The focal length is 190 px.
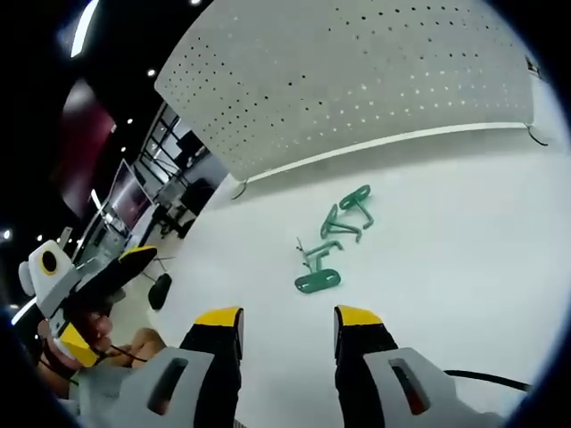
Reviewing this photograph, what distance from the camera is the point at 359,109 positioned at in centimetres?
23.9

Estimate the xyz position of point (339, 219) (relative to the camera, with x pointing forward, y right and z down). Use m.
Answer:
(0.223, 0.062, -0.001)

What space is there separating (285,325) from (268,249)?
0.381ft

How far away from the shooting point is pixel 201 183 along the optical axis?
231.6 centimetres

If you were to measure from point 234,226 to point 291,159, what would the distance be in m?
0.178

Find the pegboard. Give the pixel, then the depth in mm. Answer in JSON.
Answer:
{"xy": [357, 80], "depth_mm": 203}

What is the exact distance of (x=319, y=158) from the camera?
34.4cm

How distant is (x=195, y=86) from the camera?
0.897 feet

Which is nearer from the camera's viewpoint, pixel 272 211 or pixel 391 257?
pixel 391 257

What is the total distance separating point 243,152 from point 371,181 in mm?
286

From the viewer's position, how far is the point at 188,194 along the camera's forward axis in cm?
232.9

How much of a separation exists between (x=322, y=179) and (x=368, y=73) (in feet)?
0.618

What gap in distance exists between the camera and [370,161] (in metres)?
0.259

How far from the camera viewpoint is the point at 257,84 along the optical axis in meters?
0.253

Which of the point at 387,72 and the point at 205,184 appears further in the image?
the point at 205,184

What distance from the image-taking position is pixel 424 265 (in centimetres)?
13.0

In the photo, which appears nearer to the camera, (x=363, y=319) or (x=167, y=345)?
(x=363, y=319)

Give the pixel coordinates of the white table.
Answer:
[463,251]

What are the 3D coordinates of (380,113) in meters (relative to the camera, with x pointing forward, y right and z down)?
(0.231, 0.142, -0.165)
